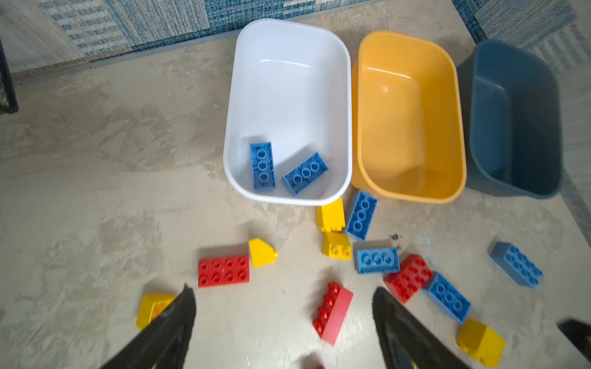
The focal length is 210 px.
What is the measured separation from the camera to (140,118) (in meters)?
0.308

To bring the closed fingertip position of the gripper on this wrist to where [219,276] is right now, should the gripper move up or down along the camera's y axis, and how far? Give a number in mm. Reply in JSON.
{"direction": "down", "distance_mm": 65}

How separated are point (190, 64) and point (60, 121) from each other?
0.643ft

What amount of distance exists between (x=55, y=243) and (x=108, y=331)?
4.85 inches

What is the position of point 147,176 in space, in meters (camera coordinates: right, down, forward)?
(-0.193, -0.002, 0.293)

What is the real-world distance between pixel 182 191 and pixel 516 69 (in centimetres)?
61.0

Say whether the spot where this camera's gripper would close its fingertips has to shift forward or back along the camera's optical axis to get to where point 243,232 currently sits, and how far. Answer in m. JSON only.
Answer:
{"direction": "forward", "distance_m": 0.202}

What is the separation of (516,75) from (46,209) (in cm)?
78.1

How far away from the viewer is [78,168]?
0.929 ft

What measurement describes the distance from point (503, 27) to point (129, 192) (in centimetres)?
76.7

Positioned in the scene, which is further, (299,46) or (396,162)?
(396,162)

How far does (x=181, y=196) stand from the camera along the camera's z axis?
11.58 inches

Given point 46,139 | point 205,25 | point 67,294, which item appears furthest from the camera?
point 205,25

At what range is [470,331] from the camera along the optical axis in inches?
12.01

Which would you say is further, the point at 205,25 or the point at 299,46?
the point at 205,25

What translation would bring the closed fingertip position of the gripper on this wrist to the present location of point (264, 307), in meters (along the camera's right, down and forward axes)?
(-0.026, 0.114, 0.187)

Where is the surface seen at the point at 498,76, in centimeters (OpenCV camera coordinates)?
(41.2, -18.2, 39.7)

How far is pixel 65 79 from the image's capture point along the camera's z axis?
0.305m

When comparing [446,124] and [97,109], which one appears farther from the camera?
[446,124]

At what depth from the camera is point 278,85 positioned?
0.346 meters

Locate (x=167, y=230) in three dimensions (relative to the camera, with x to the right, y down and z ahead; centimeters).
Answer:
(-15.8, 6.8, 28.3)

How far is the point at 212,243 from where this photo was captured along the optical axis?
0.288 meters

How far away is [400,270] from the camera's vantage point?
0.308m

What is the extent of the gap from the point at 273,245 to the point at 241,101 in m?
0.208

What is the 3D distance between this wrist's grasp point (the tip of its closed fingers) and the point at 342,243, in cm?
21.2

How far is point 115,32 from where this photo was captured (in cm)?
31.3

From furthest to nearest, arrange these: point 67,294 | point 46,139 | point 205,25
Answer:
point 205,25 > point 46,139 > point 67,294
